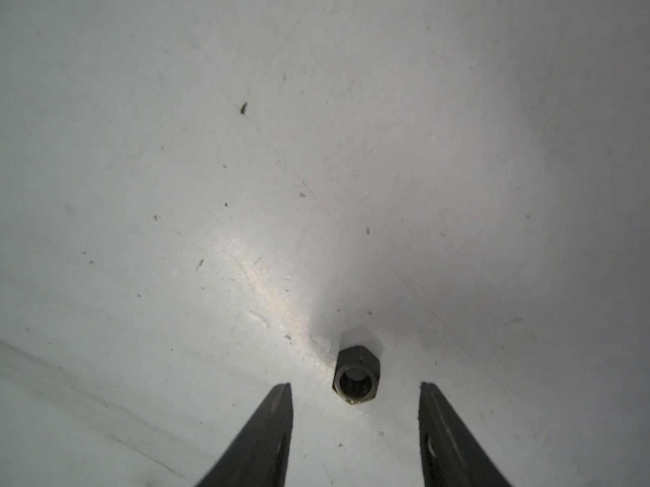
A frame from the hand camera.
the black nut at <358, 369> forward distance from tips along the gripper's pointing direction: 0.5 inches.
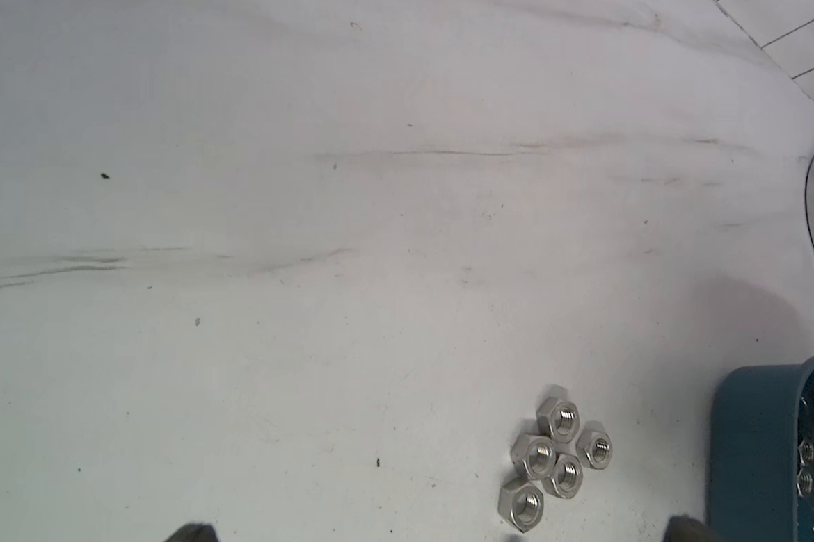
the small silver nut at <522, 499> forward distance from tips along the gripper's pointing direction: 5.2 inches.
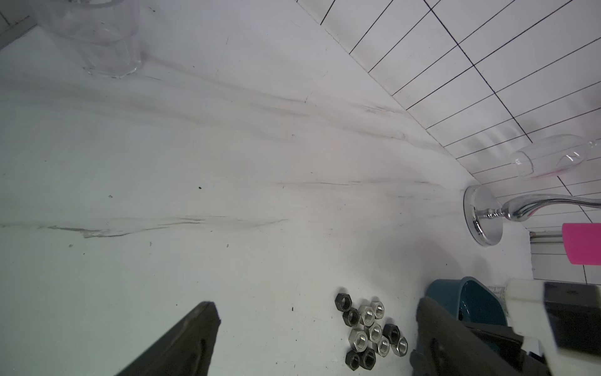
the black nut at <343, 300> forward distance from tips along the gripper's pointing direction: 5.5 inches.
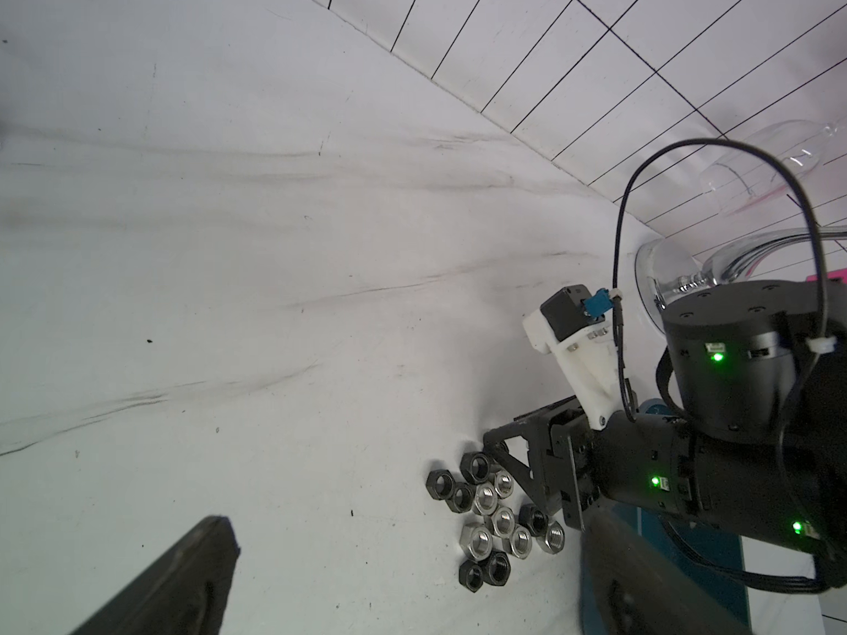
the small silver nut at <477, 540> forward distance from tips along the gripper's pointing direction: 5.4 inches.
